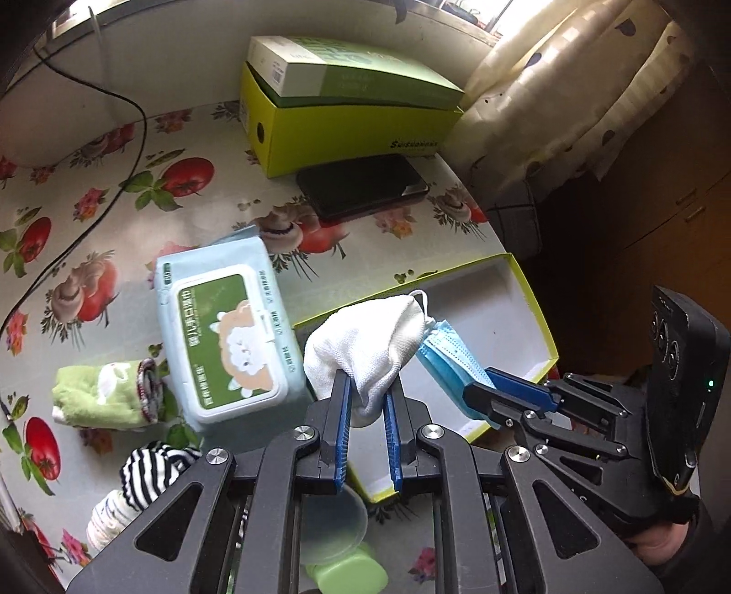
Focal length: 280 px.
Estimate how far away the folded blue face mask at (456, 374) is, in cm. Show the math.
Actual span ≈ 3.0 cm
Endpoints: (440, 387), (476, 360)
Span in pixels = √((476 - 440)² + (387 - 360)²) = 45 px
Depth = focal length · actual span / span in pixels = 280 · 3.0 / 45 = 18.7 cm
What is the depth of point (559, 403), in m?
0.143
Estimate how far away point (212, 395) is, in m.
0.142
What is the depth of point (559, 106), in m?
0.289
